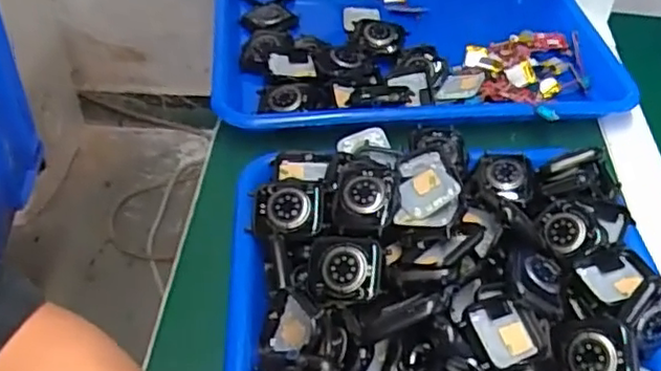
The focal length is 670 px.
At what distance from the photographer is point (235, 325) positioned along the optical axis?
14.44 inches

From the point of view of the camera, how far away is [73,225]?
4.338 feet

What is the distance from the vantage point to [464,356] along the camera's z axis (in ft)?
1.020

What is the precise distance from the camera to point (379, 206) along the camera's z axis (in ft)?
1.259

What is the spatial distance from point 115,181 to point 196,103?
23.5 cm

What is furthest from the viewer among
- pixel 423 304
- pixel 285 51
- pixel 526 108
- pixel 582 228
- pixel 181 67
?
pixel 181 67

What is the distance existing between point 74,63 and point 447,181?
50.72 inches

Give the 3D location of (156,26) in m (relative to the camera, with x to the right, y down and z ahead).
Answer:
(-0.348, -0.322, 1.384)

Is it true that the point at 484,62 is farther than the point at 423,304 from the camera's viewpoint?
Yes

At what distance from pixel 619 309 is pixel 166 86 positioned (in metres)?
1.279

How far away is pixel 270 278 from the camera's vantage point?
1.335ft

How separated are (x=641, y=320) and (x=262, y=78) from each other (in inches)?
12.88

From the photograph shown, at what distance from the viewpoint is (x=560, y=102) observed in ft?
1.657

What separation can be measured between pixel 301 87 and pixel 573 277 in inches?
9.61

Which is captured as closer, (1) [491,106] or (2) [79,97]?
(1) [491,106]

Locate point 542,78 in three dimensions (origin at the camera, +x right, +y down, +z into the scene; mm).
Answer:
(176, -89, 538)

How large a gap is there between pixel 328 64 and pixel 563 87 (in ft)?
0.646

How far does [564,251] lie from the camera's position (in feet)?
1.261

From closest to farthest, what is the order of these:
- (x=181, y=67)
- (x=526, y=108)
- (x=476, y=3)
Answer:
(x=526, y=108)
(x=476, y=3)
(x=181, y=67)

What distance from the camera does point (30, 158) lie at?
88.3cm

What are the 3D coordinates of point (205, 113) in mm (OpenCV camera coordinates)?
(-271, -160, 1508)

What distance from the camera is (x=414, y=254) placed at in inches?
15.06
